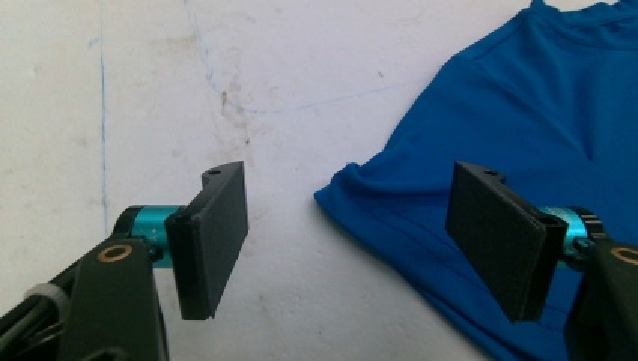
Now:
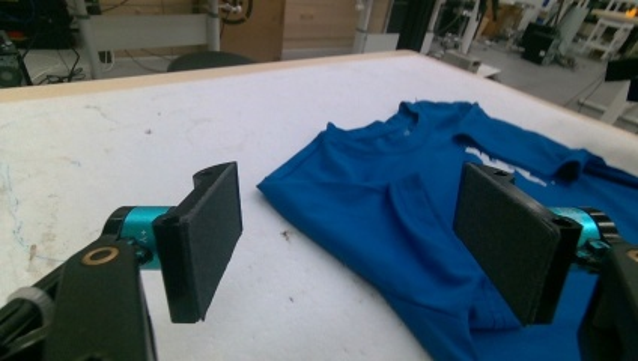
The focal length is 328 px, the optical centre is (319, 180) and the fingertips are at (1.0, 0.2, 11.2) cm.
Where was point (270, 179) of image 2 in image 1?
[458, 59]
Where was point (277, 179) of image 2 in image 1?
[468, 60]
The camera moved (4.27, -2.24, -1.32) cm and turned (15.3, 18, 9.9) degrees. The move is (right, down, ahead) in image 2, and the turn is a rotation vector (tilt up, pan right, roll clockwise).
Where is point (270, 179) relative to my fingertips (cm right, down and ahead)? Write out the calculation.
Same point in image 1: (458, 59)
Lens distortion: small
With the camera's turn undone = (458, 59) rotated by (-15.3, -18, -9.9) degrees = (330, 146)
Shift in x = 330 - 270 = 60 px
Pixels from centre = 330 - 319 = 11 px
Depth = (focal length · move right - pixels from centre · move ahead) / shift = (328 · 4.27 - 11 · (-1.32)) / 60 = (1400.56 - (-14.52)) / 60 = 1415.08 / 60 = 23.6 cm
Right of the camera = (x - centre x) · depth / focal length = (270 - 319) · 23.6 / 328 = -3.5 cm
Down from the camera = (y - centre y) · depth / focal length = (179 - 180) · 23.6 / 328 = -0.1 cm
Offset = (right, down, depth) - fingertips = (-3.5, -0.1, 23.6) - (1.0, 0.2, 11.2) = (-4.5, -0.3, 12.4) cm
Between the fingers? no
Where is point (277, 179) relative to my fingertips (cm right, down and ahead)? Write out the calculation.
Same point in image 1: (468, 60)
Lens distortion: small
With the camera's turn undone = (468, 60) rotated by (-15.3, -18, -9.9) degrees = (338, 146)
Shift in x = 338 - 277 = 61 px
Pixels from centre = 338 - 319 = 19 px
Depth = (focal length · move right - pixels from centre · move ahead) / shift = (328 · 4.27 - 19 · (-1.32)) / 61 = (1400.56 - (-25.08)) / 61 = 1425.64 / 61 = 23.4 cm
Right of the camera = (x - centre x) · depth / focal length = (277 - 319) · 23.4 / 328 = -3.0 cm
Down from the camera = (y - centre y) · depth / focal length = (179 - 180) · 23.4 / 328 = -0.1 cm
Offset = (right, down, depth) - fingertips = (-3.0, -0.1, 23.4) - (1.0, 0.2, 11.2) = (-4.0, -0.3, 12.2) cm
Between the fingers? no
